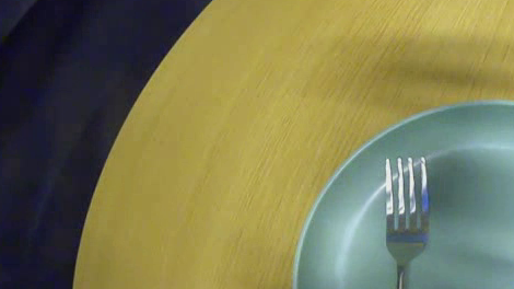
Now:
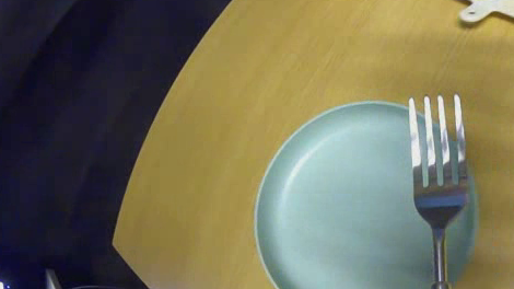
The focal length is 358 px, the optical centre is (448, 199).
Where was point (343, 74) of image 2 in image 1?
[417, 65]
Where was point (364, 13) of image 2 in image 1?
out of view
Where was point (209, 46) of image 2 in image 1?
[198, 38]
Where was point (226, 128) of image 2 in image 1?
[224, 143]
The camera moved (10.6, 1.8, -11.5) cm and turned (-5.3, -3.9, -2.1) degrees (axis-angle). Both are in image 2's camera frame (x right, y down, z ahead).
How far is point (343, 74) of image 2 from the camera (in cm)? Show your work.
In image 1: (417, 65)
Lens distortion: too large to triangulate
Depth ≈ 33.9 cm
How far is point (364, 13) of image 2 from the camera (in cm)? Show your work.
In image 1: out of view, so can't triangulate
Depth ≈ 35.7 cm
